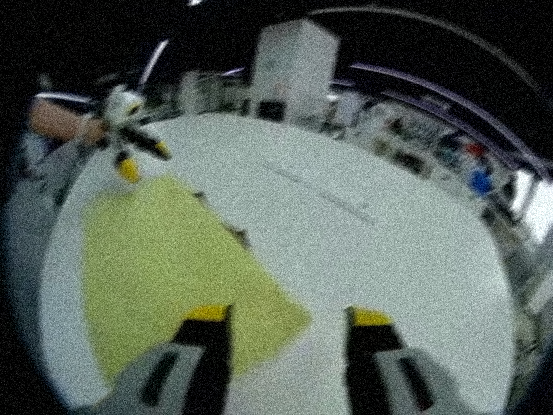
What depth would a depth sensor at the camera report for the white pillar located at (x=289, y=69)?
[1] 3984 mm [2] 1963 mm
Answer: 2
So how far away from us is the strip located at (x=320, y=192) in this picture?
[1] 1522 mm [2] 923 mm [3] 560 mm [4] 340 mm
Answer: 4
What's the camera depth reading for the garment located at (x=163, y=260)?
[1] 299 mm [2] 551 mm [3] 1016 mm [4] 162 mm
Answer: 4
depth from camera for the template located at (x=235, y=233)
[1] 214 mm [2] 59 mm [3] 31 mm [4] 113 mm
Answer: 1
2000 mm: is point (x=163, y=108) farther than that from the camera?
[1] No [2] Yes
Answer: 2
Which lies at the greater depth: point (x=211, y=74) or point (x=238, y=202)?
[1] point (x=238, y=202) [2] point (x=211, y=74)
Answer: 2
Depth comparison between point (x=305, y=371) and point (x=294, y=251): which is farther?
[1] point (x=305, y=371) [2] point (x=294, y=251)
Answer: 2
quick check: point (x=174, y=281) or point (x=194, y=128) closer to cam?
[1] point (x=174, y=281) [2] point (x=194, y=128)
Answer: 1
